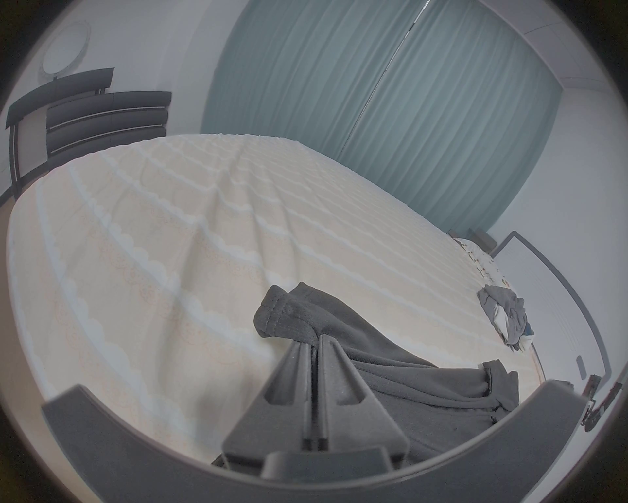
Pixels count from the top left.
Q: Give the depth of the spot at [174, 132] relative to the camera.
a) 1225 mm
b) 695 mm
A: a) 1225 mm
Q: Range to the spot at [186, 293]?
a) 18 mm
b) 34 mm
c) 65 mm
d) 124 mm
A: d) 124 mm
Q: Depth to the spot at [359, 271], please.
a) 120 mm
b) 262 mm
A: b) 262 mm
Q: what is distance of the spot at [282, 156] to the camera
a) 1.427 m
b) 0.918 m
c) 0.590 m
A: c) 0.590 m
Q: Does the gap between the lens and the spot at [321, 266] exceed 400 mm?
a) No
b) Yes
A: a) No
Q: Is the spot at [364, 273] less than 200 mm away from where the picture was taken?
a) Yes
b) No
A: b) No
